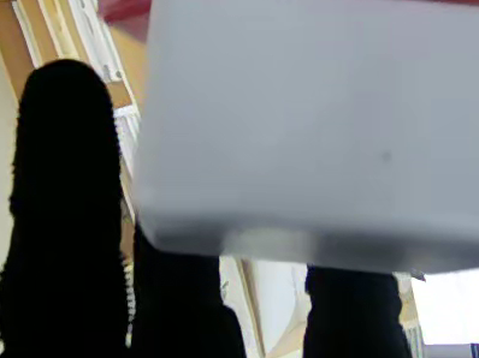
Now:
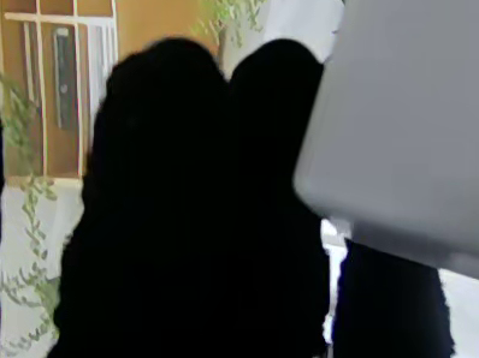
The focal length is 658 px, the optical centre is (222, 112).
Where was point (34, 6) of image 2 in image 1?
hidden
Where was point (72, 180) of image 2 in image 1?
hidden
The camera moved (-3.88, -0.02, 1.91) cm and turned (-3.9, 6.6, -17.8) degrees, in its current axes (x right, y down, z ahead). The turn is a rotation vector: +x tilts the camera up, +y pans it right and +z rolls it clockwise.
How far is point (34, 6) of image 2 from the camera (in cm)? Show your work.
In image 1: hidden, so can't triangulate
Depth by eye ≈ 46.3 cm
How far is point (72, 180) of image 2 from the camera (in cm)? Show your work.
In image 1: hidden, so can't triangulate
Depth by eye ≈ 48.7 cm
